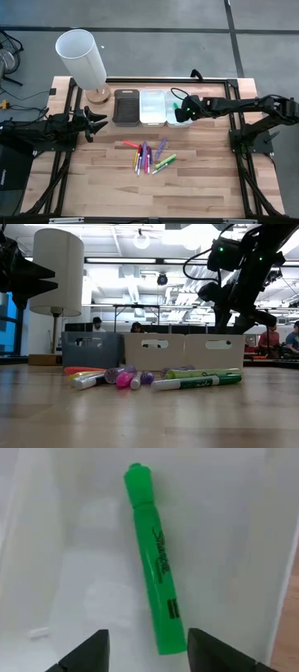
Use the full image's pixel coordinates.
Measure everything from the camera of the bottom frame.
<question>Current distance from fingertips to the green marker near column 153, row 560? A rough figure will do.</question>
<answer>3 inches</answer>
